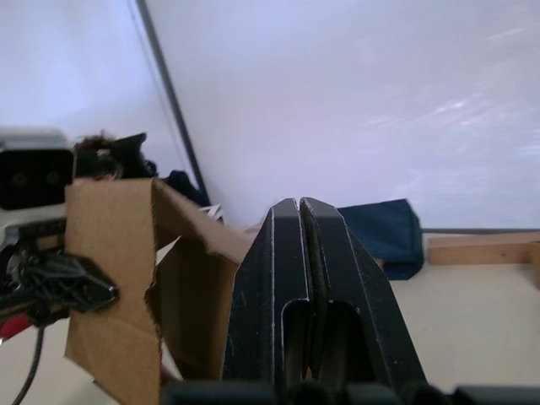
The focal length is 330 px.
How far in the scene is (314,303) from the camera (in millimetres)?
62

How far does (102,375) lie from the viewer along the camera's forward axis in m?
0.166

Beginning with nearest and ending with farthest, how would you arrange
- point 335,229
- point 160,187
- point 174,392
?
1. point 174,392
2. point 335,229
3. point 160,187

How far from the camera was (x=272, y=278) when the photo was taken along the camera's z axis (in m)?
0.063

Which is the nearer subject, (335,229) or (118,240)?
(335,229)

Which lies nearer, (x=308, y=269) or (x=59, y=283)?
(x=308, y=269)

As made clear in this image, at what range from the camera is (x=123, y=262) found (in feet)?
0.490

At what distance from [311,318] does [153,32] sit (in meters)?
1.065

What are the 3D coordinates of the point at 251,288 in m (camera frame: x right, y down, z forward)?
(-0.004, 0.017, 0.064)

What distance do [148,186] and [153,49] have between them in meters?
0.957

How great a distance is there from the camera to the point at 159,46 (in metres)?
0.940

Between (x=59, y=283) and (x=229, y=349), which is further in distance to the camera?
(x=59, y=283)

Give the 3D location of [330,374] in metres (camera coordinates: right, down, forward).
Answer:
(0.012, 0.034, 0.063)

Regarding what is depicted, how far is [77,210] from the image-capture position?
175 millimetres

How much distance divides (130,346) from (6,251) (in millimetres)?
103

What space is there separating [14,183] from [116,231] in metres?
0.085

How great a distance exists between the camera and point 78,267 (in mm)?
166

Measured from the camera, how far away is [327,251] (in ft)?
0.227

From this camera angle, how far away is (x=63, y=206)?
8.31 inches

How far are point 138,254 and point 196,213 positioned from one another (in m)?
0.030

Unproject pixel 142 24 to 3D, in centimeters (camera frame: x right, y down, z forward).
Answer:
(-36.5, -50.1, 92.4)

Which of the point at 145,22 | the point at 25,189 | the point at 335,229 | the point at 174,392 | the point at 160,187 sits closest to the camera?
the point at 174,392

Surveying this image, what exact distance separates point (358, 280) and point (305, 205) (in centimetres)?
3.0
